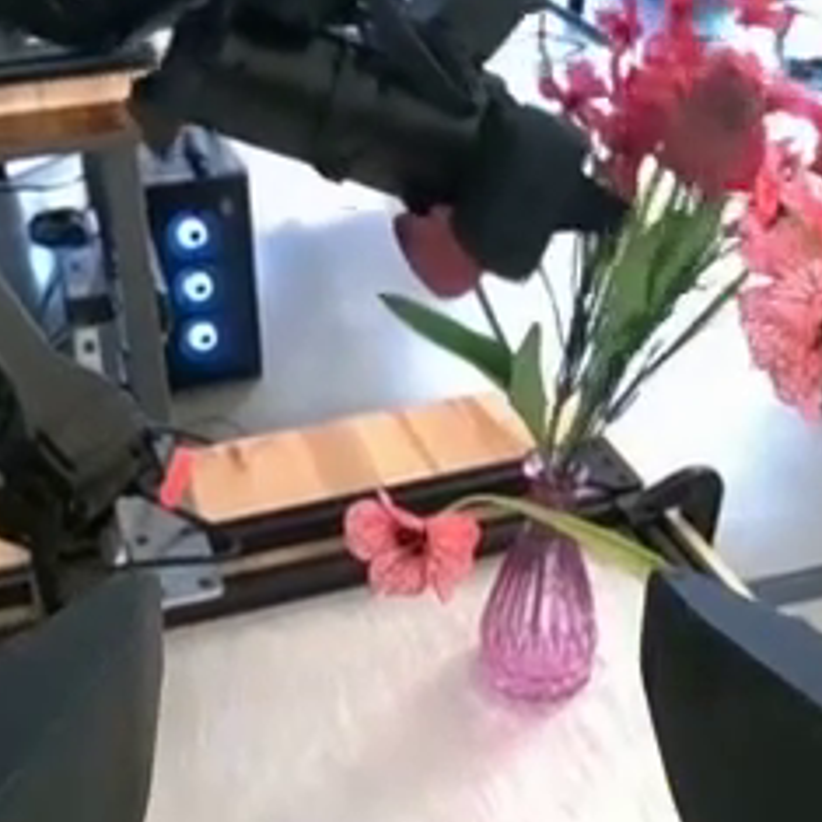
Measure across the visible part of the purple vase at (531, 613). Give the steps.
Actual size ≈ 6.6 cm
Opposite edges: (484, 613), (596, 613)
Size in pixels = 596 - 484 = 112 px
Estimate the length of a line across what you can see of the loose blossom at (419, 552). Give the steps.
Actual size ≈ 3.6 cm
Opposite edges: (343, 535), (473, 564)
Size in pixels = √((473 - 343)² + (564 - 535)²) = 133 px
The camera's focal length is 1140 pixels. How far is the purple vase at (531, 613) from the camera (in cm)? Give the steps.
Distance = focal length × actual size / size in pixels = 1140 × 6.6 / 112 = 67.2 cm
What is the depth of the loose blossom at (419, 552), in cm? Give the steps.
Distance = focal length × actual size / size in pixels = 1140 × 3.6 / 133 = 30.9 cm
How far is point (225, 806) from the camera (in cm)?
61.1
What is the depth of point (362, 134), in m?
0.441
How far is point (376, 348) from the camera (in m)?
2.618
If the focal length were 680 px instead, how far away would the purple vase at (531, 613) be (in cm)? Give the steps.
Distance = focal length × actual size / size in pixels = 680 × 6.6 / 112 = 40.1 cm
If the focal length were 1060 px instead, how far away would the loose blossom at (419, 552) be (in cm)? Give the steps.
Distance = focal length × actual size / size in pixels = 1060 × 3.6 / 133 = 28.7 cm
